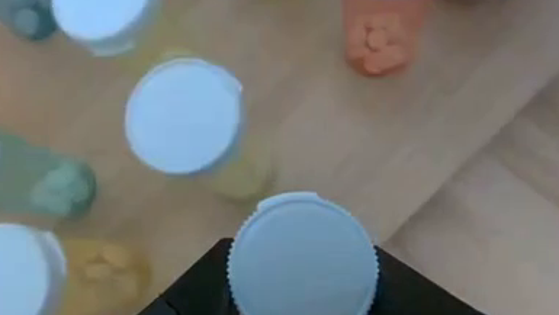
(1) So which is further, point column 103, row 279 or point column 468, row 215?
Solution: point column 468, row 215
(2) I'm checking: point column 47, row 5 further than 320 mm from the camera?
Solution: no
(3) Tell me how far into the scene point column 238, row 96 sits, measured from the camera. [millimetres] Digits only.
Solution: 103
(4) When you look at this photo, can you tell me which of the two, point column 42, row 192 or point column 119, row 134, is positioned farther away from the camera that took it?
Solution: point column 119, row 134
(5) What's the depth of point column 511, row 309 in this frame? [millimetres] Digits only.
Solution: 182
(6) Estimate the real-world distance between point column 47, row 5 and point column 238, row 96. [millimetres] Digits only.
Solution: 116
(7) Kindly provide the distance between point column 511, row 309 and point column 468, row 215. [millimetres] Digits only.
Solution: 38
